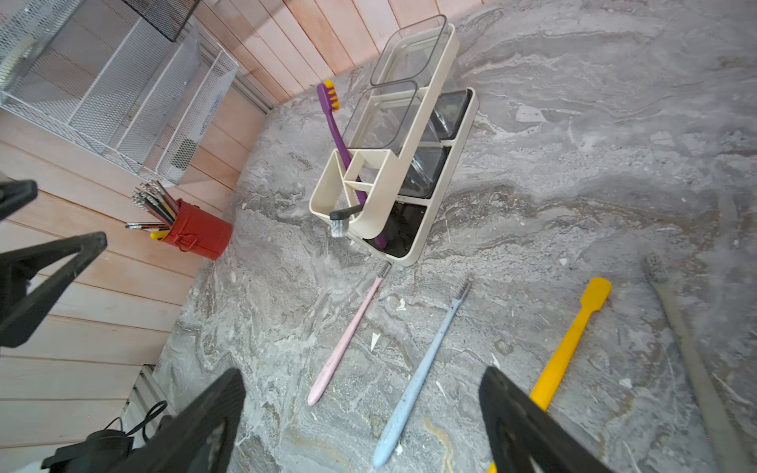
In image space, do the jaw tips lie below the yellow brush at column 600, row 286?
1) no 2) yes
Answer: 2
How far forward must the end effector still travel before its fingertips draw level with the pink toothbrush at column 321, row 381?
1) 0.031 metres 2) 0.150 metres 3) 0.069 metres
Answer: 2
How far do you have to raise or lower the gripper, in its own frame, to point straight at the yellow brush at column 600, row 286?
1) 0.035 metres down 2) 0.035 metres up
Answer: 1
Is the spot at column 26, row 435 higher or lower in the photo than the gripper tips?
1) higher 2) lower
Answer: 2
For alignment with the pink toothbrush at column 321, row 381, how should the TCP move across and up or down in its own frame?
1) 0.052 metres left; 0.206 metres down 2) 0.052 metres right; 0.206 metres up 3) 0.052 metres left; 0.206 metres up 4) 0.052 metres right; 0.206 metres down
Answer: 1
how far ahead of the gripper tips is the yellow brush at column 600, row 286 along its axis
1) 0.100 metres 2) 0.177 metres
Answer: 1
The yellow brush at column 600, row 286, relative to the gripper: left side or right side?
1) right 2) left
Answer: 1
